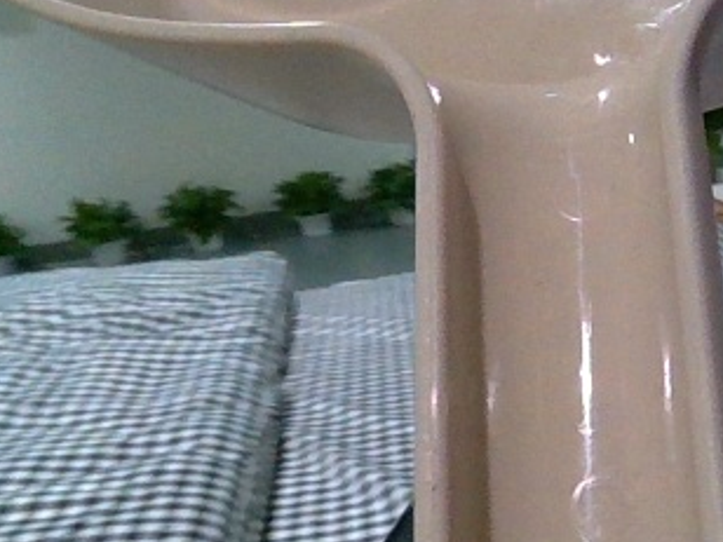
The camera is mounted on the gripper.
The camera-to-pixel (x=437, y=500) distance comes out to 79 mm.
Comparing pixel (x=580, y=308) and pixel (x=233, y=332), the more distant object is pixel (x=233, y=332).
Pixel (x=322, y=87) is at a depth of 115 mm.
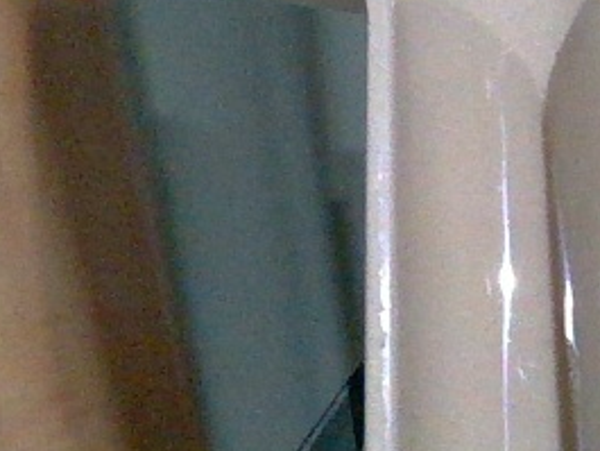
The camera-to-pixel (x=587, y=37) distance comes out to 84 mm.
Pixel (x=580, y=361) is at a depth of 85 mm.
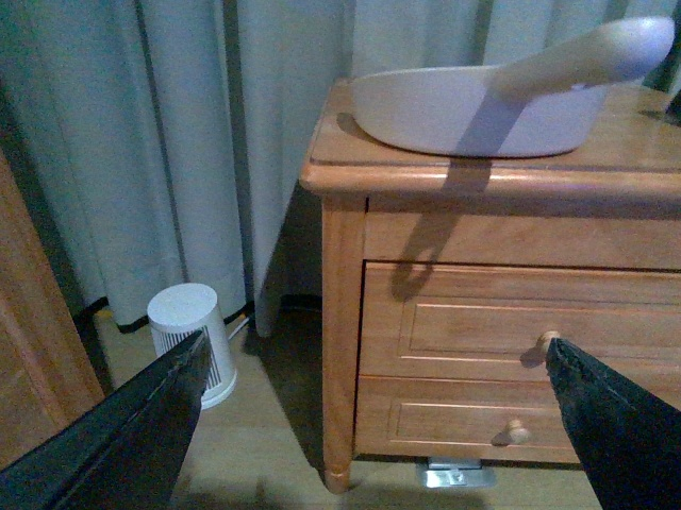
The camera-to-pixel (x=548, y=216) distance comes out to 336 mm.
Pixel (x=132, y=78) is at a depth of 654 mm.
